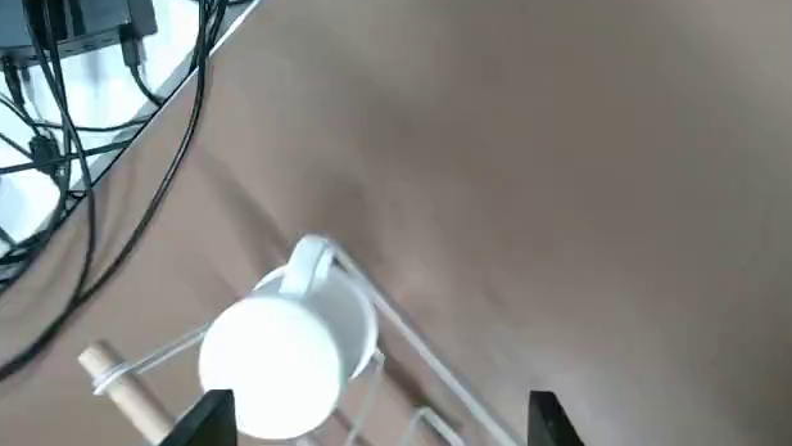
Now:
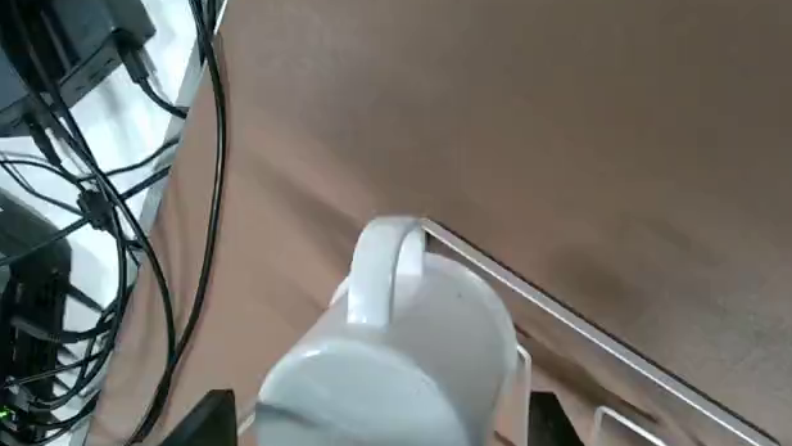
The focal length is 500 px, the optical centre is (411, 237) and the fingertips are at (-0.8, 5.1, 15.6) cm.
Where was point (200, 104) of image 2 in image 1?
[179, 101]
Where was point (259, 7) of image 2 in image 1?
[256, 48]
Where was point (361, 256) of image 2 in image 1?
[298, 253]
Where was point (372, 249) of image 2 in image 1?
[306, 251]
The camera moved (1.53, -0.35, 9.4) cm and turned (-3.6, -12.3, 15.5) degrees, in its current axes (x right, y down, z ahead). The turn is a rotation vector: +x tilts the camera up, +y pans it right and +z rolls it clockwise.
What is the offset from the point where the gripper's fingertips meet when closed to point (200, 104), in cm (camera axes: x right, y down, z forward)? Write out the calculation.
Same point in image 1: (179, 101)
Lens distortion: small
With the camera's turn undone = (179, 101) rotated by (3.6, 12.3, -15.5) degrees = (266, 128)
Shift in x = 266 - 200 = 66 px
Pixels from centre = 266 - 411 = -145 px
Depth = (focal length · move right - pixels from centre · move ahead) / shift = (500 · 1.53 - (-145) · 9.4) / 66 = (765 - (-1363)) / 66 = 2128 / 66 = 32.2 cm
Right of the camera = (x - centre x) · depth / focal length = (200 - 411) · 32.2 / 500 = -13.6 cm
Down from the camera = (y - centre y) · depth / focal length = (104 - 237) · 32.2 / 500 = -8.6 cm
From the fingertips = (right, down, depth) - fingertips = (-13.6, -8.6, 32.2) - (-0.8, 5.1, 15.6) = (-12.8, -13.7, 16.6) cm
Would closing now pinch that exact spot? no
